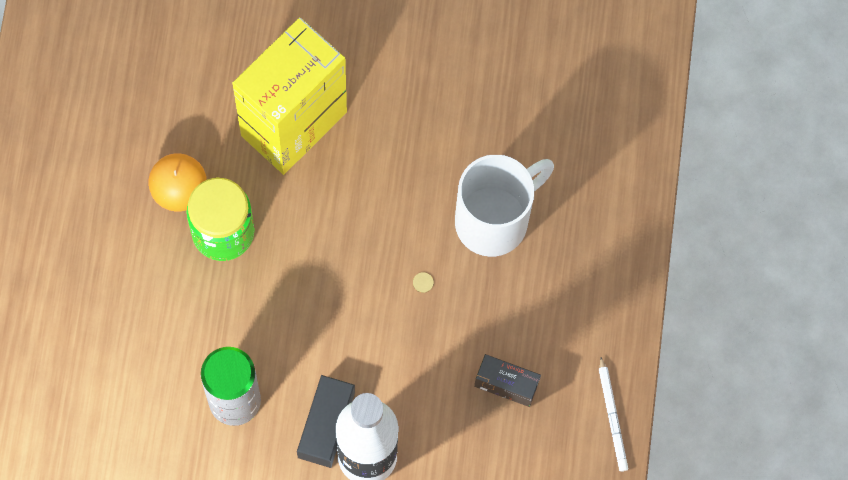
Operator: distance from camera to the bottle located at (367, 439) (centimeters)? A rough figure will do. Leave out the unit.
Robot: 239
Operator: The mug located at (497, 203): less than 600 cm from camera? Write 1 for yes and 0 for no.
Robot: 1
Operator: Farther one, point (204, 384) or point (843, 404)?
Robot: point (843, 404)
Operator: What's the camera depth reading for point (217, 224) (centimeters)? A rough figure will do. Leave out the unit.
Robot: 252
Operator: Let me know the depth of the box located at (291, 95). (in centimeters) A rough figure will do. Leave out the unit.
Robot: 248
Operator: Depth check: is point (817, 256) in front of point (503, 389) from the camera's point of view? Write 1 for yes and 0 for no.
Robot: 0
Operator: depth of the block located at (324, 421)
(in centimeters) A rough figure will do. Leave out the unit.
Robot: 253
